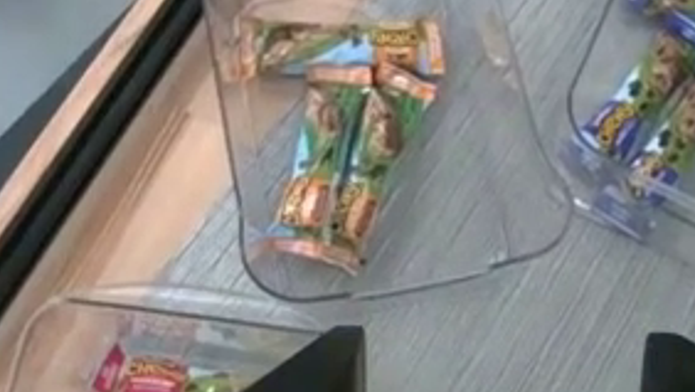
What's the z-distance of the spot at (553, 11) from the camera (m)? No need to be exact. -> 0.56 meters.
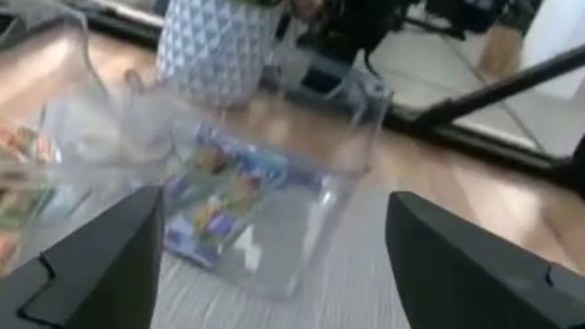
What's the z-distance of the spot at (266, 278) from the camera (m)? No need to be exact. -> 0.39 meters.
